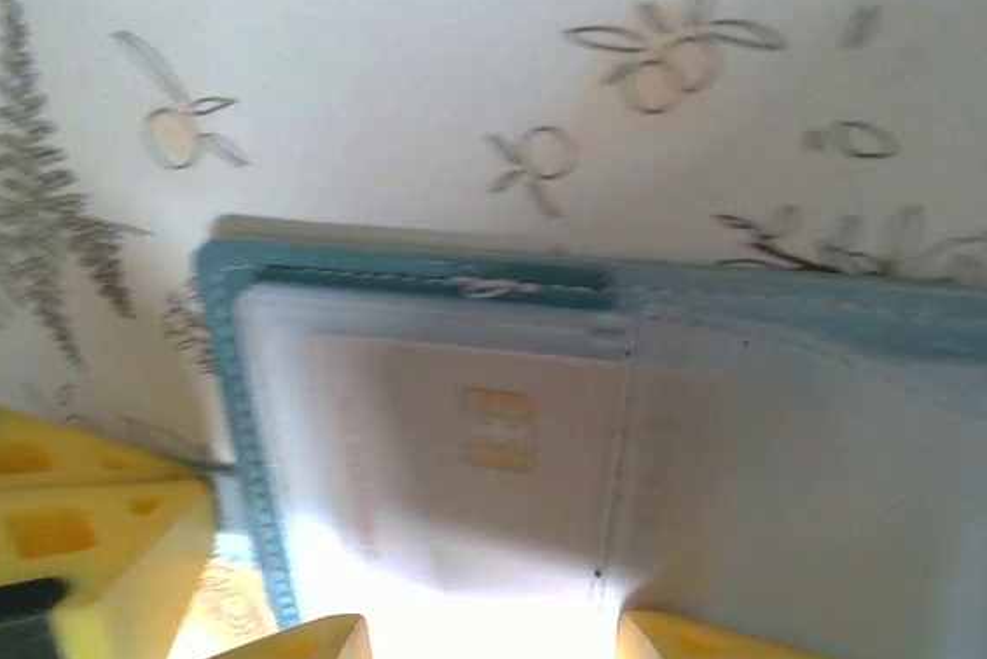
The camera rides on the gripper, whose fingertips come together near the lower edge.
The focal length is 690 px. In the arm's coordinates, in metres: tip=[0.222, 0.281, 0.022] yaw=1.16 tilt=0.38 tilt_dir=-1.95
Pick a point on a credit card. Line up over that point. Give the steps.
Credit card: at (451, 462)
Spot straight below the gripper: (515, 610)
Error right in the image ~ -0.009 m
Error up in the image ~ 0.023 m
Image right, in the arm's axes = (cos(yaw), sin(yaw)) = (cos(1.16), sin(1.16)) = (0.399, 0.917)
Image up, in the arm's axes = (-sin(yaw), cos(yaw)) = (-0.917, 0.399)
Move = error right * image right + error up * image up = -0.009 * (0.399, 0.917) + 0.023 * (-0.917, 0.399) = (-0.025, 0.001) m
Goal = tip + move = (0.222, 0.281) + (-0.025, 0.001) = (0.197, 0.282) m
Distance to move = sqrt((-0.025)**2 + 0.001**2) = 0.025 m
Lined up before the move (within 0.02 m)? 0.025 >= 0.02, so no
